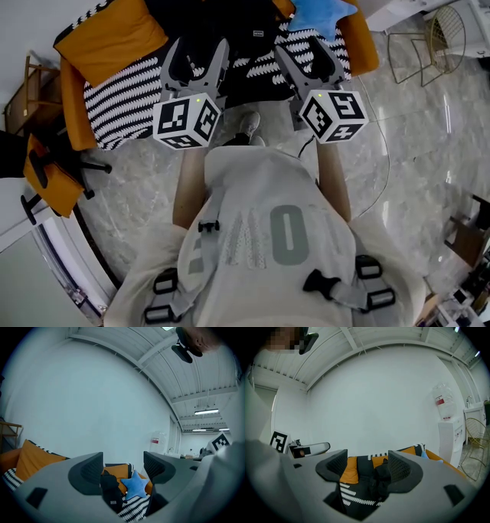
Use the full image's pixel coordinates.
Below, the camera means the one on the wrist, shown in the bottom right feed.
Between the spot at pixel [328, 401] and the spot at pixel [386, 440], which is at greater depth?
the spot at pixel [328, 401]
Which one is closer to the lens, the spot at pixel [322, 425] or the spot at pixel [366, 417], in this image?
the spot at pixel [366, 417]
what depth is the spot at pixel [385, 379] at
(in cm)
approximately 74.0 centimetres
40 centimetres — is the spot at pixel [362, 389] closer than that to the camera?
no
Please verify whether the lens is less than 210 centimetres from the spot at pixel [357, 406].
yes
